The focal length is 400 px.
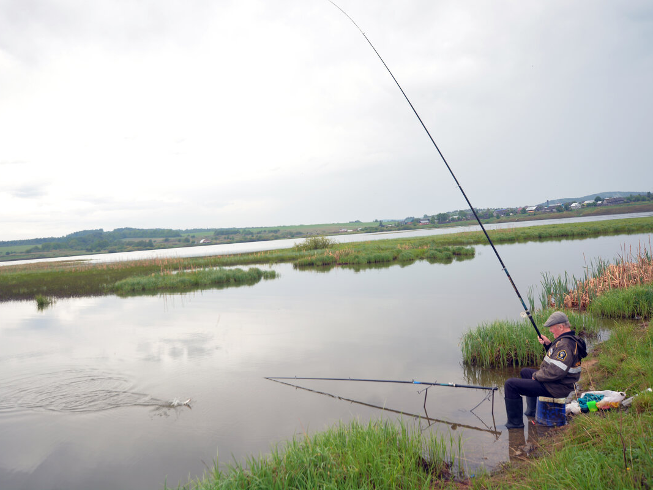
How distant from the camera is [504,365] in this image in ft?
28.3

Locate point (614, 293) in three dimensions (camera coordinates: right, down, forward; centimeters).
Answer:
(811, 138, 1128)

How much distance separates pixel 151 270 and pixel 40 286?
28.6 feet

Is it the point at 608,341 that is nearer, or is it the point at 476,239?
the point at 608,341

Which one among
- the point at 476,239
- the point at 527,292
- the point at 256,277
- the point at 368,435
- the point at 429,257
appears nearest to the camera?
the point at 368,435

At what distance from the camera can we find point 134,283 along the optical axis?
2781 cm

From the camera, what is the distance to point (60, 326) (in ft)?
54.3

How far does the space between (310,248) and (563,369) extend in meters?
44.3

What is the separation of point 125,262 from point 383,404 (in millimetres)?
49276

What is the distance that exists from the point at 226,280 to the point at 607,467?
2733cm

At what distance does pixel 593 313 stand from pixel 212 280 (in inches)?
922

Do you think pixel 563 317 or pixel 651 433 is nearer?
pixel 651 433

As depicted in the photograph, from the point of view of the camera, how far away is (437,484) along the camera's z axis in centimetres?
421

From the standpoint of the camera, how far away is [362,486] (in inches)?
146

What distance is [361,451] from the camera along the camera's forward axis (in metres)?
4.24

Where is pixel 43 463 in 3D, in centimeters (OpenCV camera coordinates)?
(-439, 339, 617)

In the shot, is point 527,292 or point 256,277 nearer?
point 527,292

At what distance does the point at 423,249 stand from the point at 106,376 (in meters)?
33.0

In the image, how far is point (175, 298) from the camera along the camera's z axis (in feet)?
74.6

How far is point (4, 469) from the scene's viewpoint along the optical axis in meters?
6.10

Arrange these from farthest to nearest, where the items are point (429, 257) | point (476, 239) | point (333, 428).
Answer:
1. point (476, 239)
2. point (429, 257)
3. point (333, 428)

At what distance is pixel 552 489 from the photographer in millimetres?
3299

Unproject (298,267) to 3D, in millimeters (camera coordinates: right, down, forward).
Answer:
(-2534, 2059, 36517)
